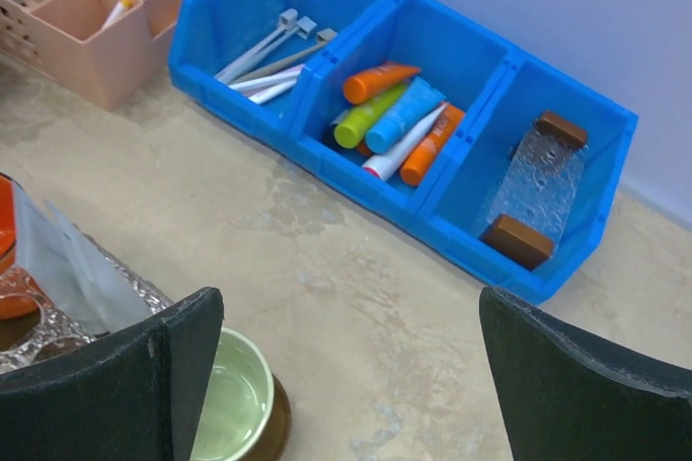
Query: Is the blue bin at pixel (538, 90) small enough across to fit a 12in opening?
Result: Yes.
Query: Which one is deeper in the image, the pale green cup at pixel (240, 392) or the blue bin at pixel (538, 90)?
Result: The blue bin is more distant.
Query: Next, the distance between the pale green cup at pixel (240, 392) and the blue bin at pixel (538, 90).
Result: About 45.1cm apart.
